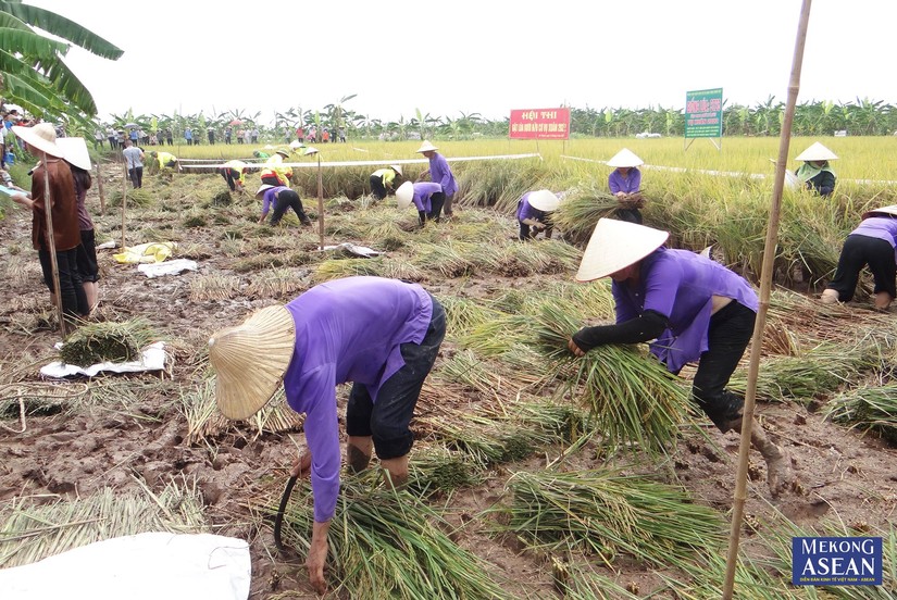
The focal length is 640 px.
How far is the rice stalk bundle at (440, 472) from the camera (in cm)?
269.3
